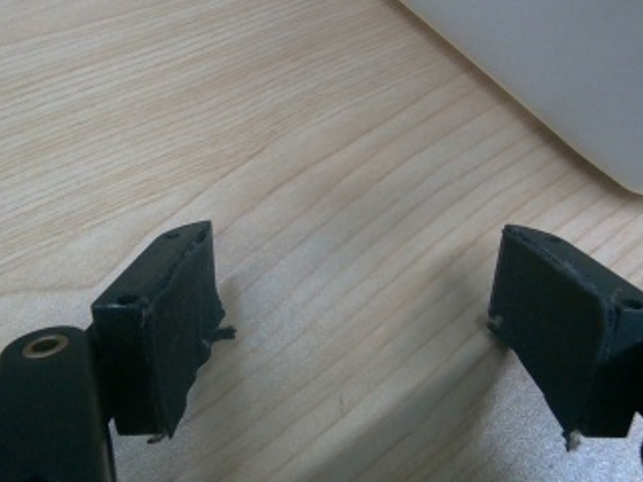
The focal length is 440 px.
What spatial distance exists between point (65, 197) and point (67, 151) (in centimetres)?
1.7

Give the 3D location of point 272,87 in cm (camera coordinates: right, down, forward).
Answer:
(-1.6, -4.9, 13.9)

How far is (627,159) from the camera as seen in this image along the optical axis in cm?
11.2

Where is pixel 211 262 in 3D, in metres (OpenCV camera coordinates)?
(-0.023, 0.004, 0.089)

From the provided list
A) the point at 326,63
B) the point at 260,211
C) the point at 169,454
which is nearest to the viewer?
the point at 169,454

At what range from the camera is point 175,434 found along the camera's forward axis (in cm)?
9.1

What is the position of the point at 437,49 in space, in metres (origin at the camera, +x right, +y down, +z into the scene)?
(0.040, -0.066, 0.150)

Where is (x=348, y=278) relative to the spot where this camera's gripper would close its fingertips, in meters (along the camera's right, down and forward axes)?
(-0.001, 0.002, -0.005)

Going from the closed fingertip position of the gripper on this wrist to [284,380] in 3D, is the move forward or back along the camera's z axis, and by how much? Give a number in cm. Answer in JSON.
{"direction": "back", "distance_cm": 1.7}

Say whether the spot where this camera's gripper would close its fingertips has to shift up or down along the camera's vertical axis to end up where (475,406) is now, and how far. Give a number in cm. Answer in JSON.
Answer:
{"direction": "down", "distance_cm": 2.9}

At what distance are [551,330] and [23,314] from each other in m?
0.114

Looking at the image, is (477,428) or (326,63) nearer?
(477,428)

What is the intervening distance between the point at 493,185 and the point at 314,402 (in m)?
0.076

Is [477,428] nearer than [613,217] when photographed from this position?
Yes

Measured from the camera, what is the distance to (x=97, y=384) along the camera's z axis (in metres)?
0.057

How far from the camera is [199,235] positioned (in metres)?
0.086

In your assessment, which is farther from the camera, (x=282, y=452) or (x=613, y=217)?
(x=613, y=217)

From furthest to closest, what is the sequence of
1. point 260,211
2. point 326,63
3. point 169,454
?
point 326,63
point 260,211
point 169,454

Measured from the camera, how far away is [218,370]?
9.7 cm

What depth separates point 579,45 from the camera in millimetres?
108

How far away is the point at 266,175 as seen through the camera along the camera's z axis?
0.404 ft

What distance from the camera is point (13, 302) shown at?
0.341 feet

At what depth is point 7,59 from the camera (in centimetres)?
14.4

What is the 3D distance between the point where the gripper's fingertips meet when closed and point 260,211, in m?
0.029

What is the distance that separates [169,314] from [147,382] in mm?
11

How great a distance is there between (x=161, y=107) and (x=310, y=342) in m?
0.087
